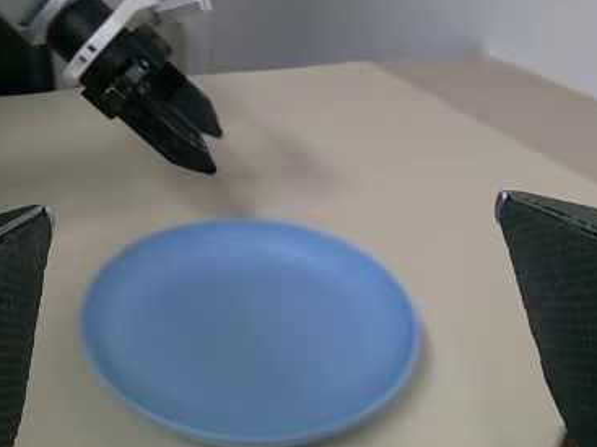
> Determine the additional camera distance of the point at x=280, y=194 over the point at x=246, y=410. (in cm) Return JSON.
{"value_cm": 20.8}
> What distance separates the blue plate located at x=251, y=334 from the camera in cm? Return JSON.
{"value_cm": 36.6}
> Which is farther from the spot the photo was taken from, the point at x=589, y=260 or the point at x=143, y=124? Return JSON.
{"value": "point at x=143, y=124"}
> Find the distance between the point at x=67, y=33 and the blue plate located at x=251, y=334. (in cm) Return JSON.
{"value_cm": 22.3}
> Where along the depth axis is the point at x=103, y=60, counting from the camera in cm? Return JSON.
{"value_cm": 38.8}
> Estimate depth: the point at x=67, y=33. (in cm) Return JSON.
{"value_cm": 39.2}
